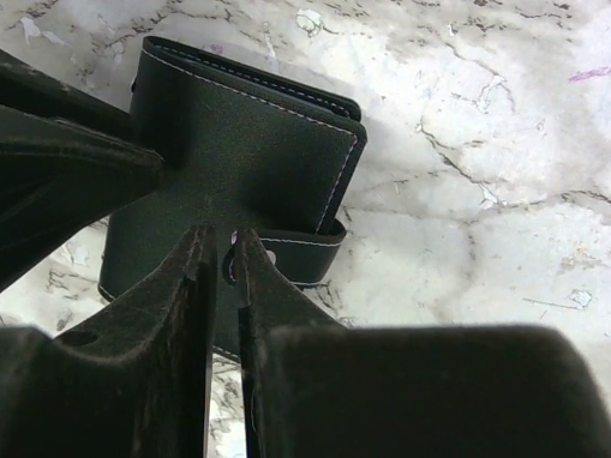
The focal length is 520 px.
left or right of the jaws: the card holder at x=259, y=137
right

From this vantage point, how far off is the card holder? Answer in cm.
16.5 cm

